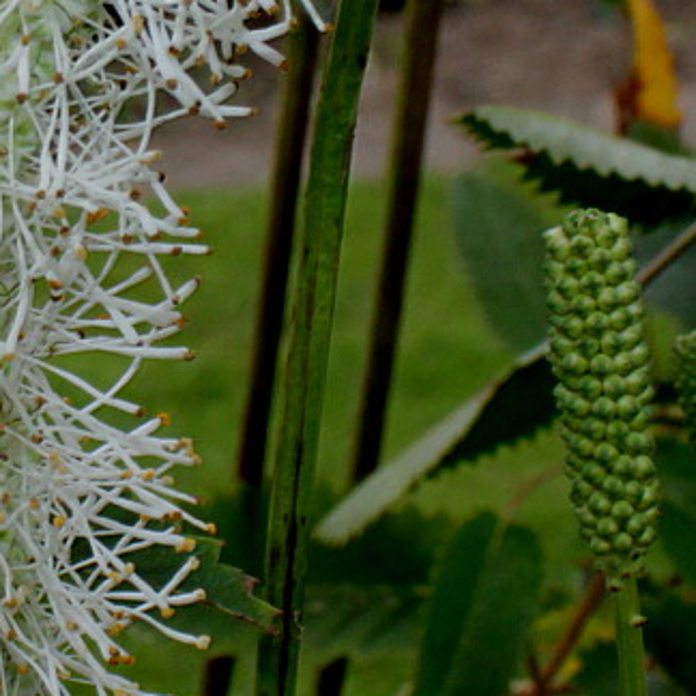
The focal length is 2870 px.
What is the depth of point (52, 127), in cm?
21.7
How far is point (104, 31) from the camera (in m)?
0.219
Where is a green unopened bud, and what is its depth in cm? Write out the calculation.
Location: (602, 389)
Endpoints: (585, 209), (624, 578)
Apparent span = √((624 − 585)² + (578 − 209)²) = 371 px
Real span ≈ 2.8 cm
Distance = focal length × real span ÷ apparent span = 2870 × 2.8 ÷ 371 = 21.7 cm
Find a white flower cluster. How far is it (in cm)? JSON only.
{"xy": [110, 3], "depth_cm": 22.0}
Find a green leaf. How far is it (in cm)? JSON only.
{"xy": [467, 658], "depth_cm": 30.3}
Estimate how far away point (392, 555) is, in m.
0.326
